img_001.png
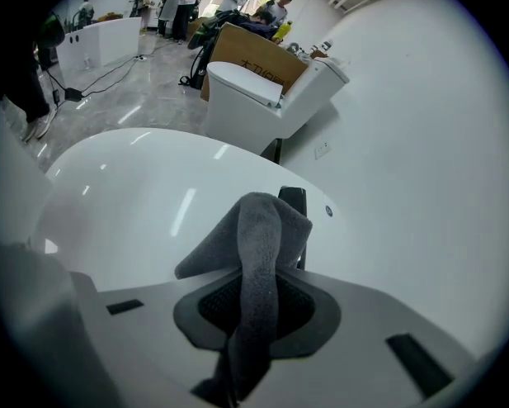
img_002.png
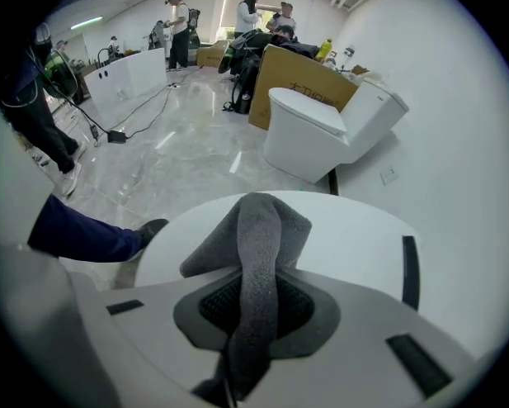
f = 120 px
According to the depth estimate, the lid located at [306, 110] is 471 mm from the camera.
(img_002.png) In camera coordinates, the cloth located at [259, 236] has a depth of 99 mm.
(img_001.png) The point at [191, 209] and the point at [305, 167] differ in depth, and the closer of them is the point at [191, 209].
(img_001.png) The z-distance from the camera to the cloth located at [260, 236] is 98 mm.
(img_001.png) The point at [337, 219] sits 199 mm from the camera.
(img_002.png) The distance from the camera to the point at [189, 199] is 599 mm.
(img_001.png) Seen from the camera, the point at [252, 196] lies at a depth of 111 mm.
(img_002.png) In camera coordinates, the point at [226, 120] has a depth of 944 mm.
